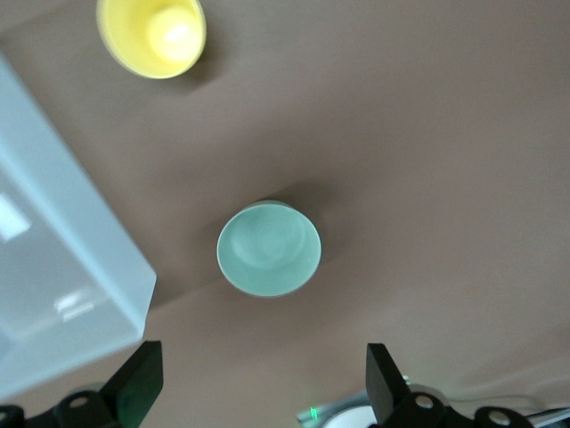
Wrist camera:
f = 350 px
Camera-to-bowl near (268, 248) range? Give it in cm. Roughly is fine.
Answer: 45 centimeters.
How far back from the lens is the cup near (152, 34)? Give it in cm. Roughly is fine.
Answer: 33 centimeters.
How far do you reckon the bowl near (268, 248) is from the cup near (152, 34)? Give it in cm. Roughly is fine.
Answer: 27 centimeters.
Which sits closer to the camera, point (254, 252) or point (47, 172), in this frame?
Answer: Point (47, 172).
